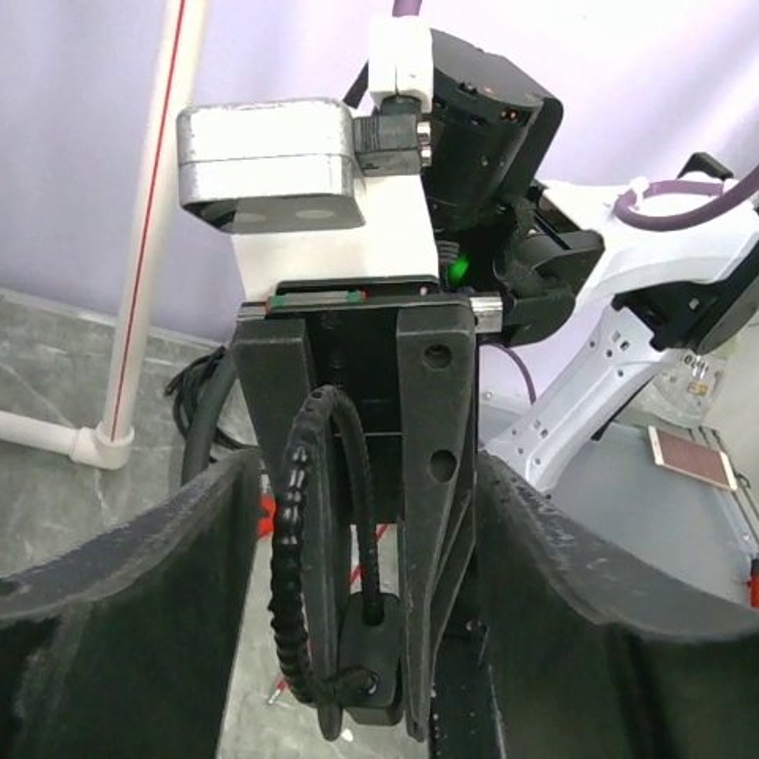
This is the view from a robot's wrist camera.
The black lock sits 8.4 centimeters from the gripper's fingertips.
